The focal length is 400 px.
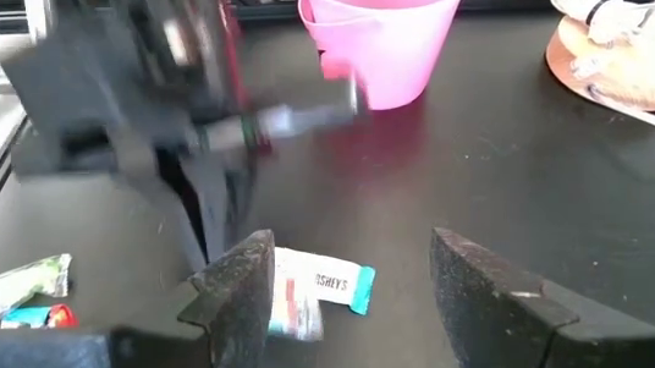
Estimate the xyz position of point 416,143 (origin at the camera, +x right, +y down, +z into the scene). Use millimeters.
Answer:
(82, -38, 375)

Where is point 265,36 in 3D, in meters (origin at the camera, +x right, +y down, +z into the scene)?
(-0.076, -0.182, 0.486)

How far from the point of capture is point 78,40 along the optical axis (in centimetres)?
13.0

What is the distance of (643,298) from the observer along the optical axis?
284 mm

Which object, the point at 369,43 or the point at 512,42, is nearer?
the point at 369,43

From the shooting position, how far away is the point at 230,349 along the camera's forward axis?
0.223 feet

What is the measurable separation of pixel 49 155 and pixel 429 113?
1.056 ft

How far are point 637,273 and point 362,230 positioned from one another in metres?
0.201

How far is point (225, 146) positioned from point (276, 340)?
0.155 metres

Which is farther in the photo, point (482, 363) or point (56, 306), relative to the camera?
point (56, 306)

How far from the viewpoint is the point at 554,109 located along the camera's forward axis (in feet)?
1.302

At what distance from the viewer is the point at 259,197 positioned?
1.118 ft

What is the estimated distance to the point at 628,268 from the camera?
11.73 inches

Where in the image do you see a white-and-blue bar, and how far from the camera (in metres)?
[332, 287], 0.283 metres

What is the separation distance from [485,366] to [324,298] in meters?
0.208

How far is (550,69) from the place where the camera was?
43.3cm

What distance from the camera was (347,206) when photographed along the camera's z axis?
334 mm

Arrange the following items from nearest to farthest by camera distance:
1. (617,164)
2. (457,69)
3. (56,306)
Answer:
(56,306) < (617,164) < (457,69)
